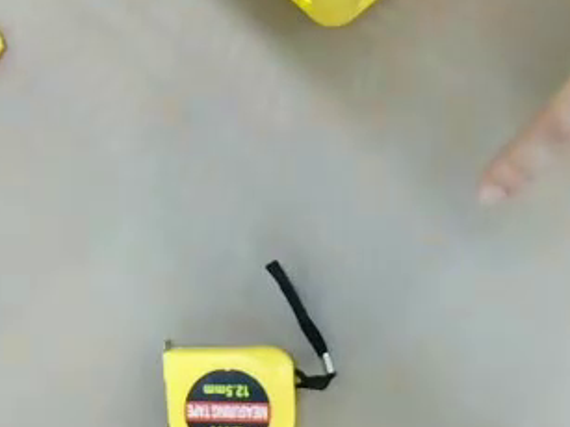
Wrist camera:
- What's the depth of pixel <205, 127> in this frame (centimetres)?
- It's about 32.3 cm away.
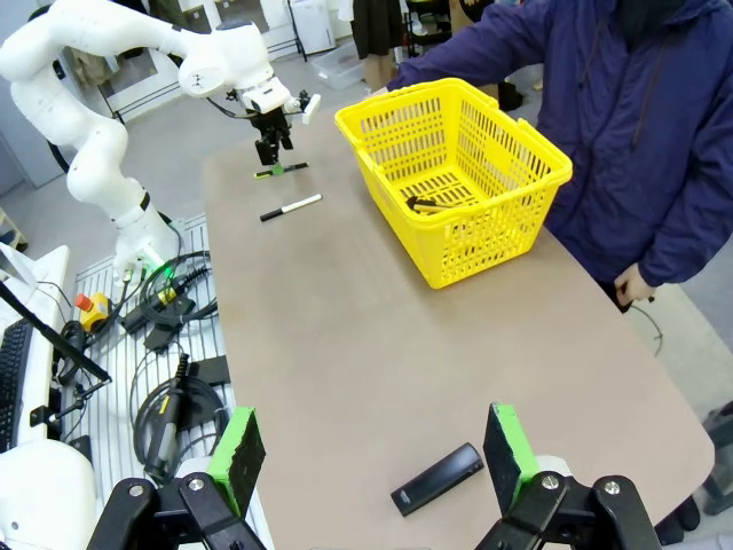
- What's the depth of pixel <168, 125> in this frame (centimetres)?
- It's about 340.7 cm away.
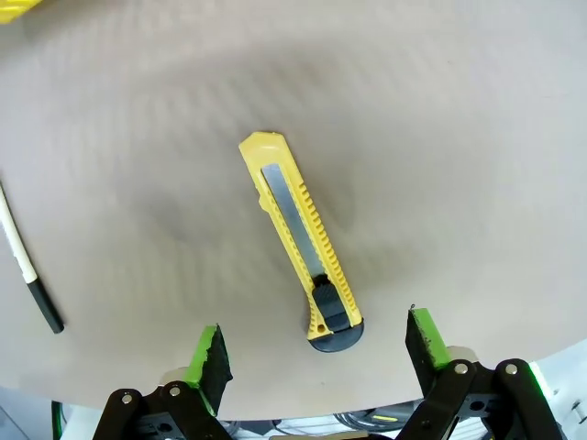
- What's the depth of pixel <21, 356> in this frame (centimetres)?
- It's about 25.1 cm away.
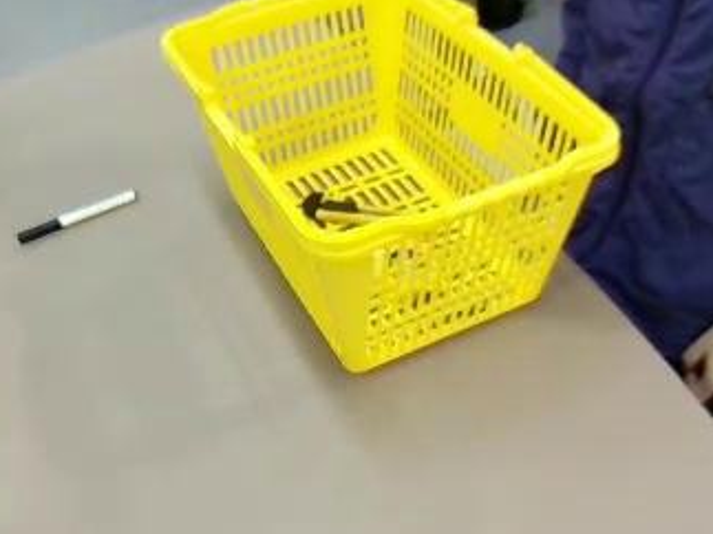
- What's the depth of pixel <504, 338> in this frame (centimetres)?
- It's about 68.3 cm away.
